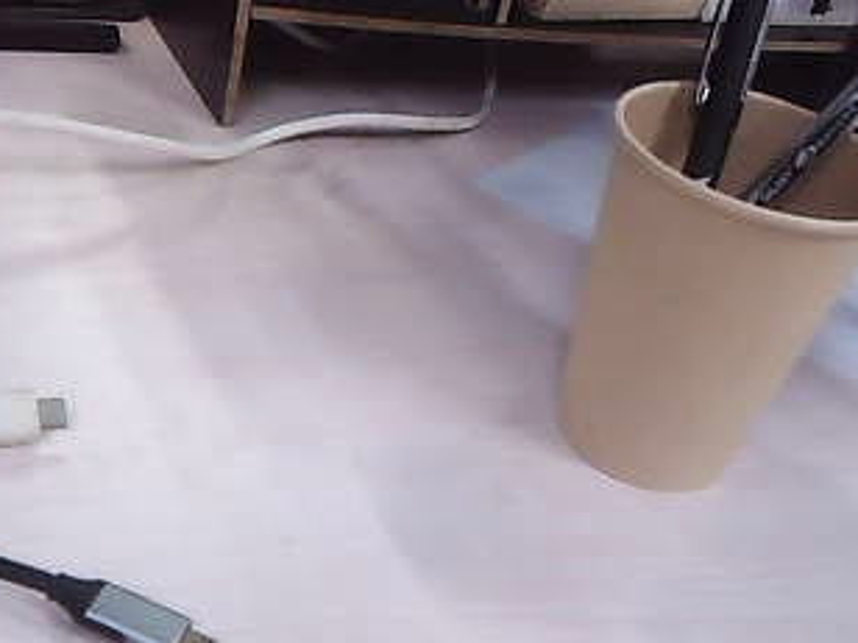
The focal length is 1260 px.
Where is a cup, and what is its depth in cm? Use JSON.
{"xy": [711, 288], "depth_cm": 30.5}
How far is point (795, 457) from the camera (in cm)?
37.9
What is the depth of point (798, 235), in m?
0.292
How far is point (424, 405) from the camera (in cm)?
36.1
